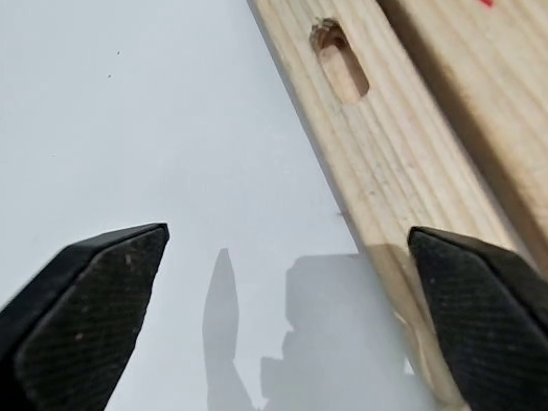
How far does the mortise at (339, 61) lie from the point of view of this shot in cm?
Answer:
It's 12 centimeters away.
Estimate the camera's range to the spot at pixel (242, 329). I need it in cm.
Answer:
Its depth is about 14 centimeters.
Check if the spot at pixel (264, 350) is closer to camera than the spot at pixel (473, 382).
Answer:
no
